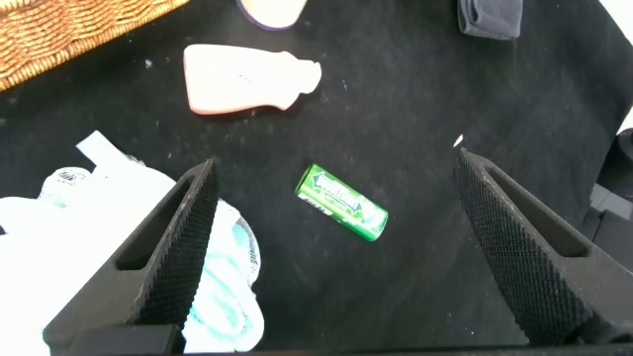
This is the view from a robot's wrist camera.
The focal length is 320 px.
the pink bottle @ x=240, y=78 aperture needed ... 4.7 cm
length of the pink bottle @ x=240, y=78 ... 11.3 cm
